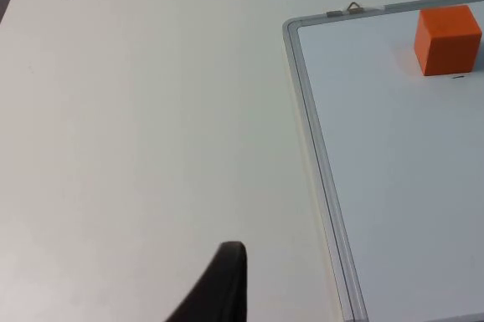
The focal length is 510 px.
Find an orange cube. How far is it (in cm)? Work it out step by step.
Position in the image: (449, 33)
Edge pixels: (415, 43), (481, 37)
Size in the image = √((481 - 415)² + (43 - 37)²) = 66 px
Physical size ≈ 6.7 cm
Depth = focal length × physical size / size in the image = 510 × 6.7 / 66 = 51.8 cm
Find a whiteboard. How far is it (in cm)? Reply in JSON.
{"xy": [430, 162], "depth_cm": 46.4}
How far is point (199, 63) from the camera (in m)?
0.590
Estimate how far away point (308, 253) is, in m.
0.419
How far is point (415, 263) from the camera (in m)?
0.403
